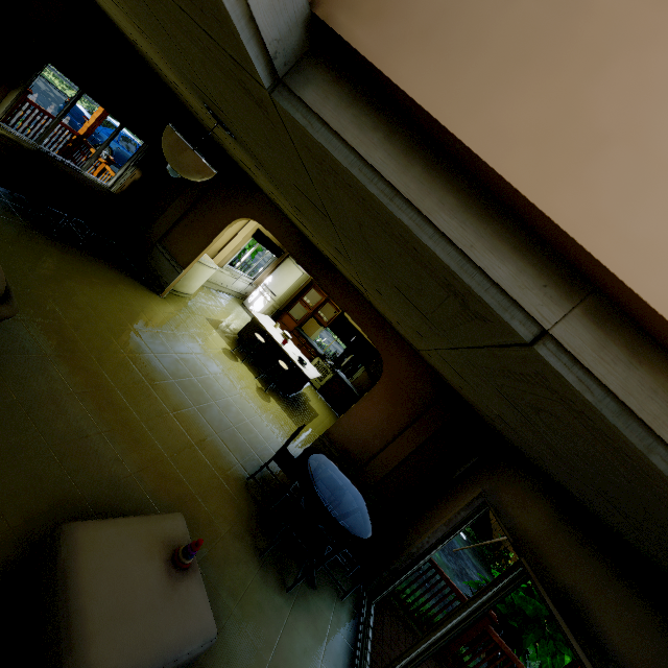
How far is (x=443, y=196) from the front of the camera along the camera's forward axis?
86 centimetres

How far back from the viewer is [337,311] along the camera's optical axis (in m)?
10.4

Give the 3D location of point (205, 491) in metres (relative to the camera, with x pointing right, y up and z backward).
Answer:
(-1.41, -1.72, -3.67)

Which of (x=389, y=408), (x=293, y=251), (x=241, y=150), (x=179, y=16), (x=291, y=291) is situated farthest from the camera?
(x=291, y=291)

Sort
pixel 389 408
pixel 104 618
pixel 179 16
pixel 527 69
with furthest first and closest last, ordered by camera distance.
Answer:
pixel 389 408
pixel 104 618
pixel 179 16
pixel 527 69

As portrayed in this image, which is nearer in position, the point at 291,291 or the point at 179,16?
the point at 179,16

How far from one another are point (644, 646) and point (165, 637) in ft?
8.94

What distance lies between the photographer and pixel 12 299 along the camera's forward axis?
2.49 metres

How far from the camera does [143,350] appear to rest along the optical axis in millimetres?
4719

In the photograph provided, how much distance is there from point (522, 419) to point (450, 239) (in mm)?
1399

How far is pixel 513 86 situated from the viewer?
77cm

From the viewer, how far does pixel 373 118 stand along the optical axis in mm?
909

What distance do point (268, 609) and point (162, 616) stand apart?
1.49m

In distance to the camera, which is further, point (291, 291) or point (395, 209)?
point (291, 291)

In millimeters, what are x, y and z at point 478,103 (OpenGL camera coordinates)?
(337, 537, -779)

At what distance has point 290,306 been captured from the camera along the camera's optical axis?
10500 mm

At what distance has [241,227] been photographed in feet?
27.3

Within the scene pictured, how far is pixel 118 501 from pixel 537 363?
131 inches

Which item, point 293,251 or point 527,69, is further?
point 293,251

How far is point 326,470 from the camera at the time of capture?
5.25 metres

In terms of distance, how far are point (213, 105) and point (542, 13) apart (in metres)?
2.13

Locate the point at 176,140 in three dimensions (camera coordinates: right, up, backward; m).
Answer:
(-1.17, 1.44, -2.49)

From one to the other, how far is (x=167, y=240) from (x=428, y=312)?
632 centimetres
